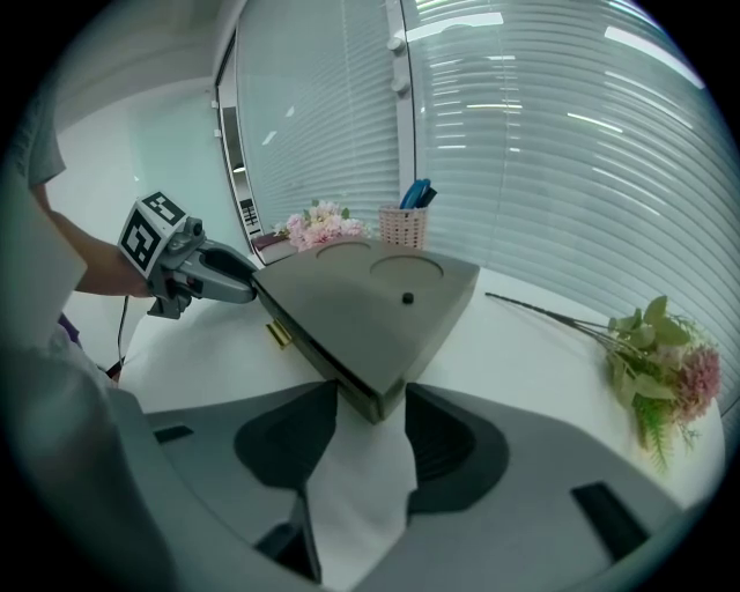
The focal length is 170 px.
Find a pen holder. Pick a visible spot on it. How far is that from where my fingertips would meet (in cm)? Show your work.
Where the fingertips would meet: pixel (360, 376), depth ≈ 10.7 cm
Pen holder: pixel (401, 227), depth ≈ 26.4 cm
Ahead = object depth − fingertip depth = 26.4 − 10.7 = 15.7 cm
Right of the fingertips ≈ 5.5 cm
Down from the fingertips ≈ -16.0 cm
Straight-line distance = √(ahead² + right² + down²) = √(15.7² + 5.5² + (-16.0)²) = 23.1 cm
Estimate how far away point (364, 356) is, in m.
0.105
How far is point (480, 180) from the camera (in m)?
0.242
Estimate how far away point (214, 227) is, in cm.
130.8
